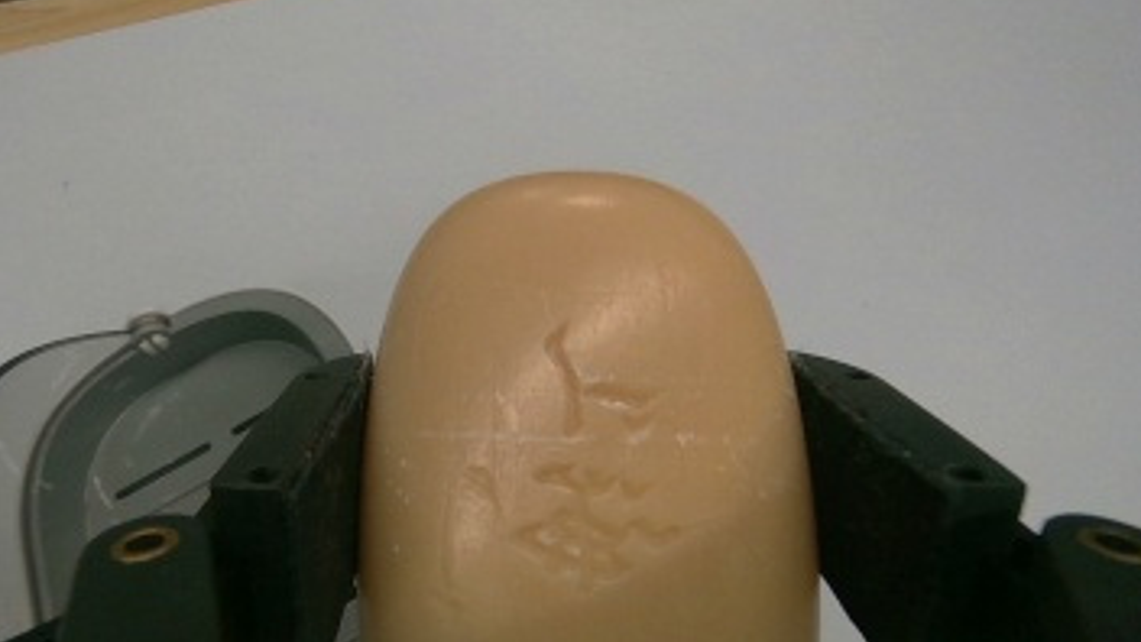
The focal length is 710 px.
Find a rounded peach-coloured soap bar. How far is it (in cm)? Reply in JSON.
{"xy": [591, 565], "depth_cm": 7.5}
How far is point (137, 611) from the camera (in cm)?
5.8
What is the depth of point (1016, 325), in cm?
24.2
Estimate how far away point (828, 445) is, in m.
0.085
